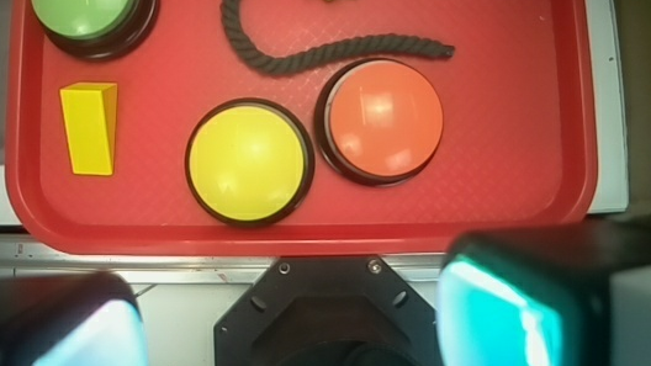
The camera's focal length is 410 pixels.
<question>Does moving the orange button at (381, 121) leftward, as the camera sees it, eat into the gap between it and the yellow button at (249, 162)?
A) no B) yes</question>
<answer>B) yes</answer>
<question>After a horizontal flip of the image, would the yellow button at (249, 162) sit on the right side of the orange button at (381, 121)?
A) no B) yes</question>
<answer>B) yes</answer>
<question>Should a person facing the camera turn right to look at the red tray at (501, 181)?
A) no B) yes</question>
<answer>A) no</answer>
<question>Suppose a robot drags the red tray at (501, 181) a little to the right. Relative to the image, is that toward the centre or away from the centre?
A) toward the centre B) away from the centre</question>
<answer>B) away from the centre</answer>
